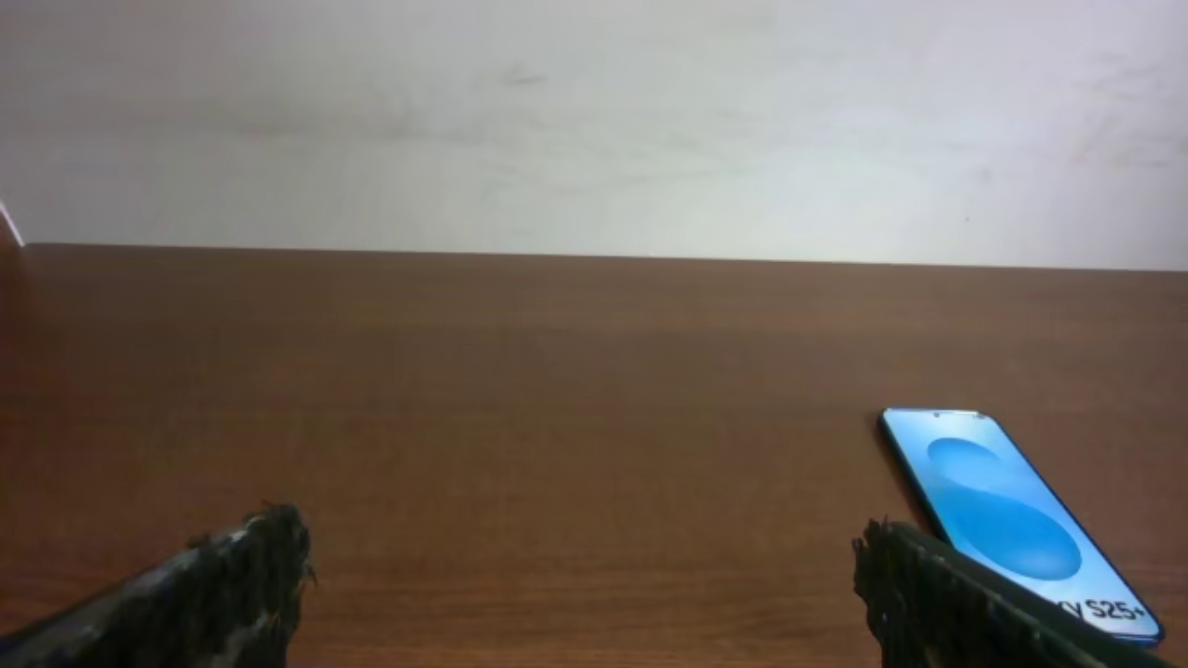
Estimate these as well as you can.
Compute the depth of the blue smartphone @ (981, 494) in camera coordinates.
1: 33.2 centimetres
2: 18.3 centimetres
1
